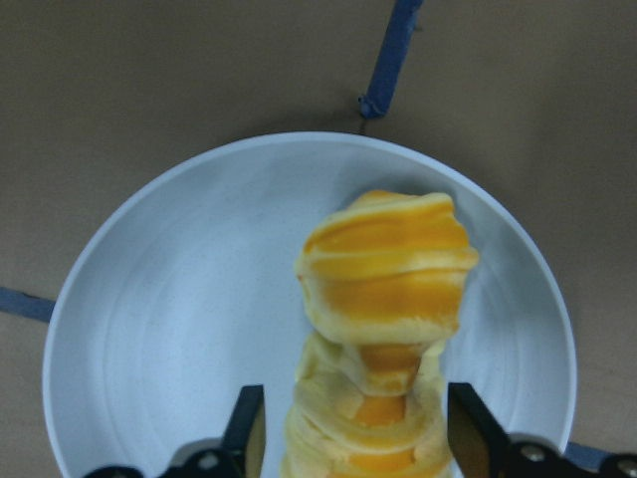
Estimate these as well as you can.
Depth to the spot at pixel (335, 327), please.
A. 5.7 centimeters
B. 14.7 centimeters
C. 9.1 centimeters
B
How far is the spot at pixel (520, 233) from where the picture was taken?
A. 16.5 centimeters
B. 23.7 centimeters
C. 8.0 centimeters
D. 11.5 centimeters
A
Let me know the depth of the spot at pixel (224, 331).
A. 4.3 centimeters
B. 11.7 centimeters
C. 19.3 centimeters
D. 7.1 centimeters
C
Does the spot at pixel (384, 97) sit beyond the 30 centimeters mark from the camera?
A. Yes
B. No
B
